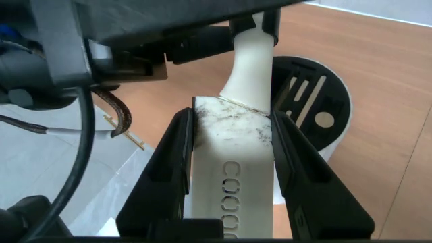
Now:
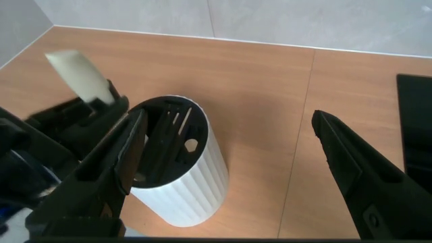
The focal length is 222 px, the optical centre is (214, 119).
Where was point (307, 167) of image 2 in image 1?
[428, 176]
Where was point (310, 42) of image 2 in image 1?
out of view
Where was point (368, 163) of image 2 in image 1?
on the gripper
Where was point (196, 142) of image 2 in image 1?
[331, 116]
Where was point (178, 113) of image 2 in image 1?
[307, 81]
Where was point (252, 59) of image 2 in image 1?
[366, 35]
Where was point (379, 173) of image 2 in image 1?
on the gripper
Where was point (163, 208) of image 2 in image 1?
hidden
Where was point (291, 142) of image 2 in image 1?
[409, 142]
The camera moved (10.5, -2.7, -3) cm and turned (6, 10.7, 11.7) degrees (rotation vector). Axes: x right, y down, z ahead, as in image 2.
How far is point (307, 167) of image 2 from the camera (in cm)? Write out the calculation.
In image 1: (428, 176)
Lens distortion: small
Corrected for the turn = (428, 176) rotated by (-6, -10.7, -11.7) degrees = (371, 155)
Disparity in x = 371 - 307 = 64 px
Pixels from centre = 371 - 214 = 157 px
Depth = (focal length · move right - pixels from centre · move ahead) / disparity = (222 · 10.5 - 157 · (-3)) / 64 = (2331 - (-471)) / 64 = 2802 / 64 = 43.8 cm
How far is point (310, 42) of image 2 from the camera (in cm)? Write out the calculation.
In image 1: out of view, so can't triangulate
Estimated depth ≈ 59.3 cm
